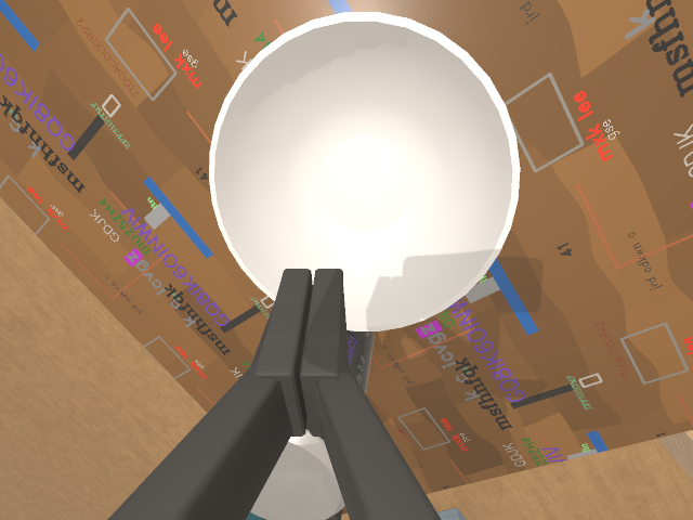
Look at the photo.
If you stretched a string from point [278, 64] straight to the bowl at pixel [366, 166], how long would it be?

7.4 cm

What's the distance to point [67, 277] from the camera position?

132.6 cm

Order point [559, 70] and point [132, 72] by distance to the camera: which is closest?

point [559, 70]

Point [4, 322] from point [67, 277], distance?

56.7 cm

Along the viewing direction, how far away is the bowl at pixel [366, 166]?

19.1 cm

